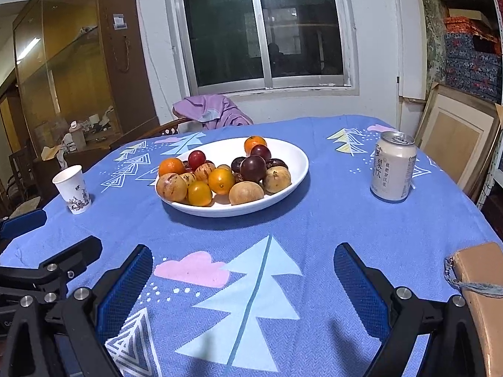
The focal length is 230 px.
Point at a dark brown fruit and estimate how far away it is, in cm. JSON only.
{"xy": [253, 171], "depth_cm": 31.0}
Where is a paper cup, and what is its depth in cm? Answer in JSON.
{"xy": [69, 182], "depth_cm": 34.2}
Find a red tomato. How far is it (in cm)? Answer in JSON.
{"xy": [196, 157], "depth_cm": 37.2}
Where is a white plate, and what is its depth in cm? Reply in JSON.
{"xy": [223, 151], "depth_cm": 47.9}
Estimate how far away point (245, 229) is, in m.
0.289
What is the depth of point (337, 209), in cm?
29.4
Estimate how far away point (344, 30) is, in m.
1.123
